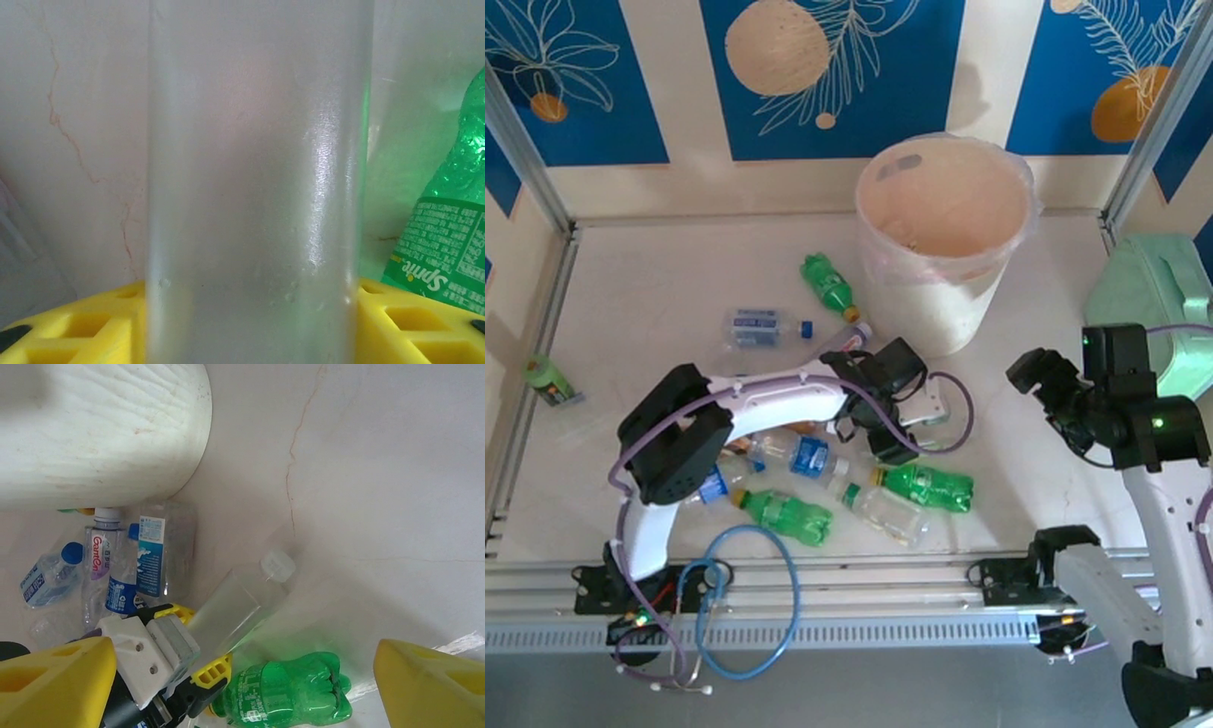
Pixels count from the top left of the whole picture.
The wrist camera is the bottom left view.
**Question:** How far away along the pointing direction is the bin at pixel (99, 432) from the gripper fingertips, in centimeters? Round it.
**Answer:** Looks like 17 cm.

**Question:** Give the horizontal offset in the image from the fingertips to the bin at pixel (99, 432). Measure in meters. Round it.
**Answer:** 0.11 m left, roughly.

